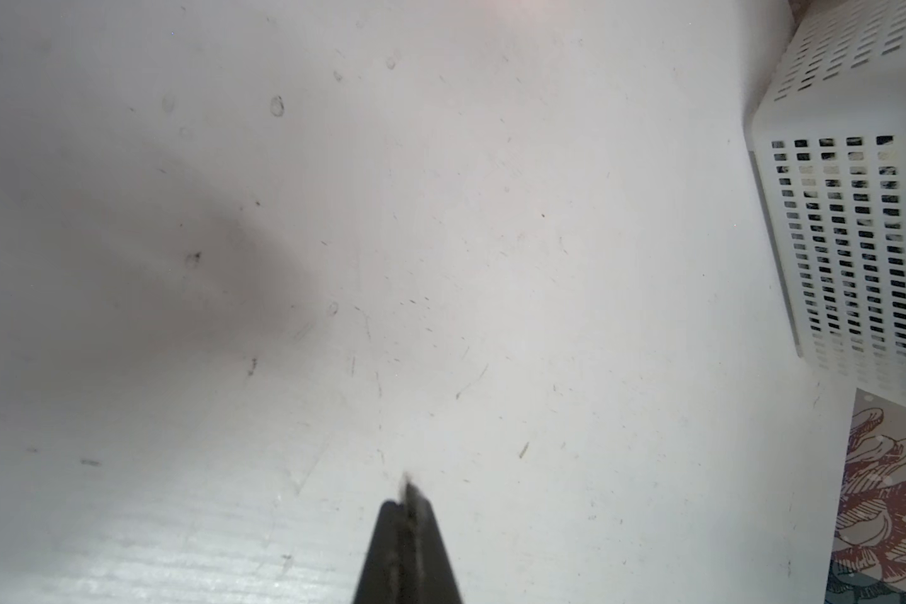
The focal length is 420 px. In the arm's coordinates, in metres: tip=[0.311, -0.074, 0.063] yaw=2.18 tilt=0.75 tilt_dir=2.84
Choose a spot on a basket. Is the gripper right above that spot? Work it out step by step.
Basket: pixel (859, 233)
Where the gripper would land: (309, 442)
Offset right in the image ≈ 0.393 m
Offset up in the image ≈ 0.071 m
Image right, in the arm's axes = (cos(yaw), sin(yaw)) = (cos(2.18), sin(2.18)) = (-0.572, 0.820)
Image up, in the arm's axes = (-sin(yaw), cos(yaw)) = (-0.820, -0.572)
Move = offset right × image right + offset up × image up = 0.393 × (-0.572, 0.820) + 0.071 × (-0.820, -0.572) = (-0.283, 0.282) m
Goal = tip + move = (0.311, -0.074) + (-0.283, 0.282) = (0.028, 0.208) m
Distance to move = √((-0.283)² + 0.282²) = 0.400 m
Lined up (within 0.02 m)? 0.400 ≥ 0.02, so no
